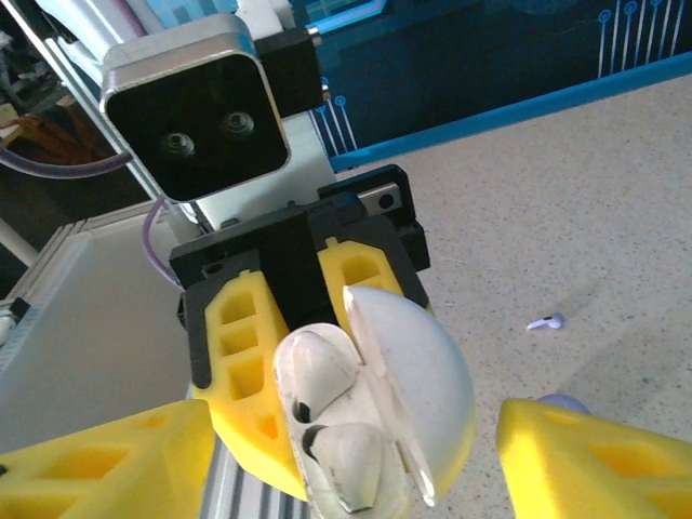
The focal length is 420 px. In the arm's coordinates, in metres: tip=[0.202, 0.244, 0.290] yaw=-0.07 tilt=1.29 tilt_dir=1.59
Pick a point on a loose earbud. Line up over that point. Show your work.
Loose earbud: at (548, 321)
Spot straight below the gripper: (353, 421)
Offset right in the image ≈ 0.118 m
Offset up in the image ≈ 0.213 m
Image right, in the arm's axes = (cos(yaw), sin(yaw)) = (cos(-0.07), sin(-0.07)) = (0.998, -0.070)
Image up, in the arm's axes = (-sin(yaw), cos(yaw)) = (0.070, 0.998)
Move = offset right × image right + offset up × image up = 0.118 × (0.998, -0.070) + 0.213 × (0.070, 0.998) = (0.133, 0.204) m
Goal = tip + move = (0.202, 0.244) + (0.133, 0.204) = (0.335, 0.448) m
Distance to move = √(0.133² + 0.204²) = 0.244 m
Already lined up (within 0.02 m)? 0.244 ≥ 0.02, so no
